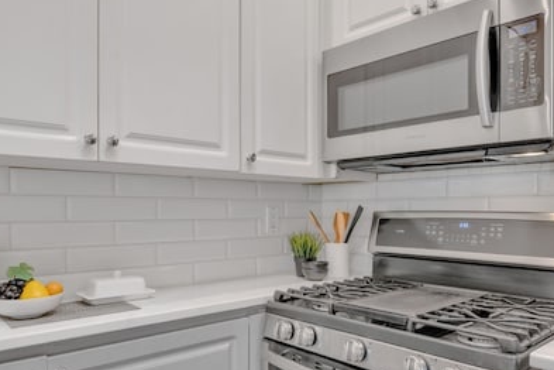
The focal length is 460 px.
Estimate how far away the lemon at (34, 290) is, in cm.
132.0
